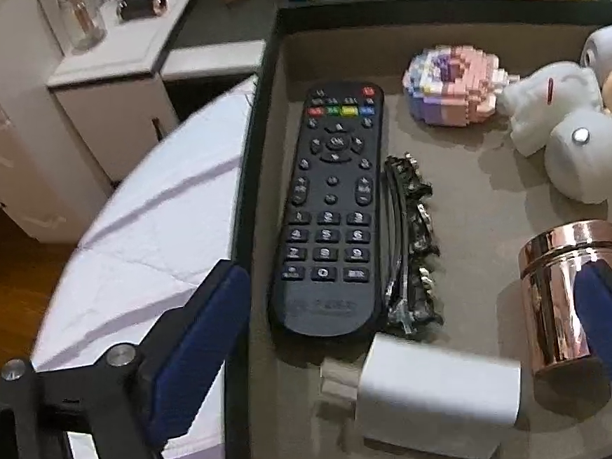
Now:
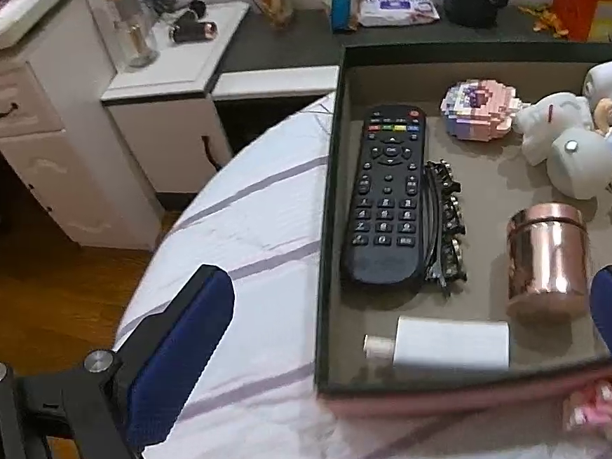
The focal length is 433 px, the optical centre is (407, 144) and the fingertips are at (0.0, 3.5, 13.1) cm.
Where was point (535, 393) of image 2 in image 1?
out of view
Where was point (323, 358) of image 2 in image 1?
[241, 449]
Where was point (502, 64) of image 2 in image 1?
[481, 26]
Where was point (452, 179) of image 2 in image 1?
[420, 179]
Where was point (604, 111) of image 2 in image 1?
out of view
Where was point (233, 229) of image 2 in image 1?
[141, 251]
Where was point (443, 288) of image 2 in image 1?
[410, 336]
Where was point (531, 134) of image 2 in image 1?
[524, 118]
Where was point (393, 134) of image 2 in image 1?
[340, 120]
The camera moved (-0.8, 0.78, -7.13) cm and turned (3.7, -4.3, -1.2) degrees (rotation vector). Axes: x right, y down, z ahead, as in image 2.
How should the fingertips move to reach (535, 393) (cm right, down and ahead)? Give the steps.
Match in image 1: out of view, so can't triangulate
Estimated depth ≈ 16.1 cm
Right of the camera ≈ 5.6 cm
Down from the camera ≈ 10.9 cm
Offset = (right, down, depth) - fingertips = (5.6, 10.9, 16.1) - (0.0, 3.5, 13.1) = (5.6, 7.4, 3.0) cm
Between the fingers? no
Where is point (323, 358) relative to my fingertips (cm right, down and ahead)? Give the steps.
Match in image 1: (241, 449)
Lens distortion: too large to triangulate
Estimated depth ≈ 15.7 cm
Right of the camera ≈ -3.4 cm
Down from the camera ≈ 8.7 cm
Offset = (right, down, depth) - fingertips = (-3.4, 8.7, 15.7) - (0.0, 3.5, 13.1) = (-3.4, 5.2, 2.6) cm
Between the fingers? no
